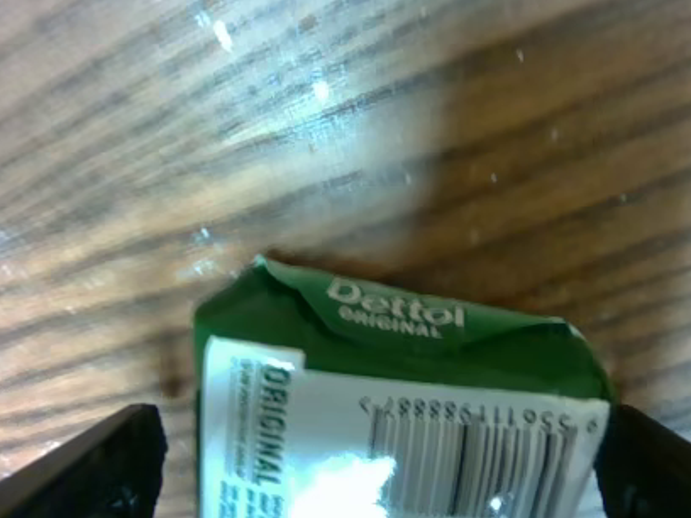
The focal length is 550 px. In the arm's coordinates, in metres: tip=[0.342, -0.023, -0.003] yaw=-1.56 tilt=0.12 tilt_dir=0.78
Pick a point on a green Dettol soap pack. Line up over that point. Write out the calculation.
Green Dettol soap pack: at (402, 418)
Going straight down, the gripper lands at: (369, 439)
Offset right in the image ≈ 0.006 m
Offset up in the image ≈ 0.018 m
Image right, in the arm's axes = (cos(yaw), sin(yaw)) = (cos(-1.56), sin(-1.56)) = (0.011, -1.000)
Image up, in the arm's axes = (-sin(yaw), cos(yaw)) = (1.000, 0.011)
Move = offset right × image right + offset up × image up = 0.006 × (0.011, -1.000) + 0.018 × (1.000, 0.011) = (0.018, -0.006) m
New position = tip + move = (0.342, -0.023) + (0.018, -0.006) = (0.360, -0.029) m
Length of the move = √(0.018² + (-0.006)²) = 0.019 m
Already lined up (within 0.02 m)? 0.019 < 0.02, so yes
